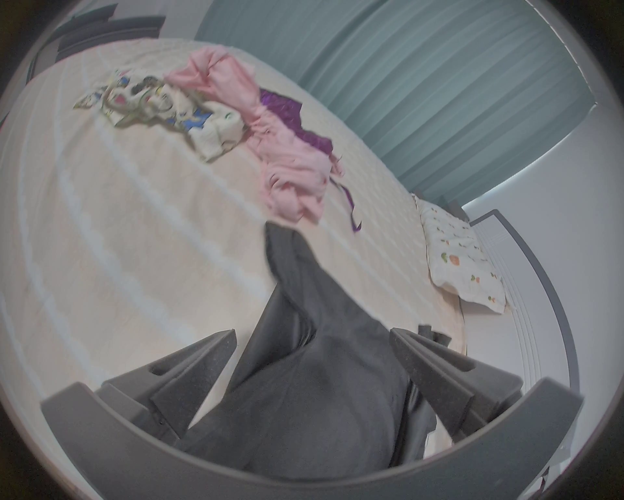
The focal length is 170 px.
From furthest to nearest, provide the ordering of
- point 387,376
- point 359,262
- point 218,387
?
point 359,262, point 387,376, point 218,387

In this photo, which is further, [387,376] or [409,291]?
[409,291]

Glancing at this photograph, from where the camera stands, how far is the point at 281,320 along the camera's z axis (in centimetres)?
15.6

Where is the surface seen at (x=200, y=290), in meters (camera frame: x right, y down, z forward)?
(-0.099, 0.036, 0.132)

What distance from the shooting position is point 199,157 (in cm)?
18.4

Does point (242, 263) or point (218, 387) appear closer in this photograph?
point (218, 387)

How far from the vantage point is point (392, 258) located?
37.6cm

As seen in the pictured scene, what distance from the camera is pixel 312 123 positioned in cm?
49.7

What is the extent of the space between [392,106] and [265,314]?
144.9 centimetres

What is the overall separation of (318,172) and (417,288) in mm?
384

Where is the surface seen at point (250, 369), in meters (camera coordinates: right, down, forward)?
(-0.052, 0.103, 0.122)

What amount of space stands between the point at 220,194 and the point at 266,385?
0.211m

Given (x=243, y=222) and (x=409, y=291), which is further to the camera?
(x=409, y=291)

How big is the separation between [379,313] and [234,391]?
0.238 meters

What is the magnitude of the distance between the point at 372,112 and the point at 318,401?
4.929ft

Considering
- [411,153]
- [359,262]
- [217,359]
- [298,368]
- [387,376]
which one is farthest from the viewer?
[411,153]

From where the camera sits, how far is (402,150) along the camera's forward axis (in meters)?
1.075

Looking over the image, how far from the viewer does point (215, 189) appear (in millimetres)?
184

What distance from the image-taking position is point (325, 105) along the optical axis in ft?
3.518

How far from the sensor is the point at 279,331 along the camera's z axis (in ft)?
0.494

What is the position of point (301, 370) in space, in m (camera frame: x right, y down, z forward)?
(-0.010, 0.120, 0.146)

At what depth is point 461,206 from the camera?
3.687 feet
